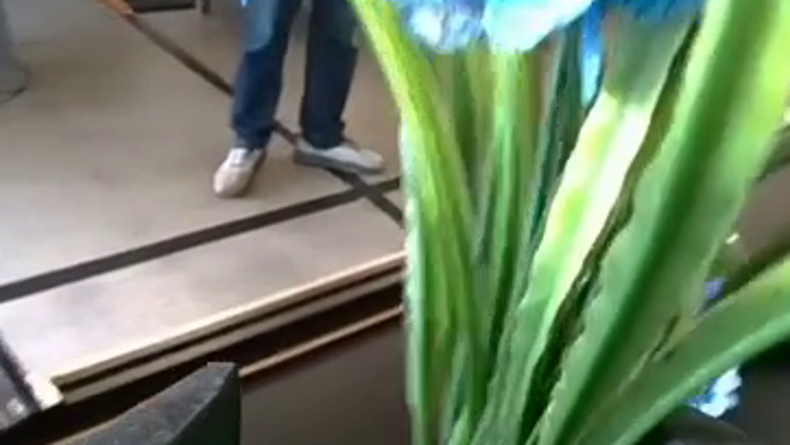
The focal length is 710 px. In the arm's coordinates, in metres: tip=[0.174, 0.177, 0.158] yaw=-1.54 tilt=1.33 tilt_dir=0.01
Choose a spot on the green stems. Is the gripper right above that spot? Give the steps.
Green stems: at (616, 326)
Spot straight below the gripper: (417, 402)
Gap right in the picture ≈ 0.017 m
Gap up in the picture ≈ -0.019 m, after correcting for the viewing angle (in raw pixels, the point is above the landing spot)
Picture right, in the arm's axes = (cos(yaw), sin(yaw)) = (cos(-1.54), sin(-1.54)) = (0.031, -1.000)
Picture up, in the arm's axes = (-sin(yaw), cos(yaw)) = (1.000, 0.031)
Move = gap right · picture right + gap up · picture up = 0.017 · (0.031, -1.000) + (-0.019) · (1.000, 0.031) = (-0.018, -0.018) m
Target = tip + move = (0.174, 0.177) + (-0.018, -0.018) = (0.156, 0.159) m
Length of the move = √((-0.018)² + (-0.018)²) = 0.025 m
Lined up (within 0.02 m)? 0.025 ≥ 0.02, so no
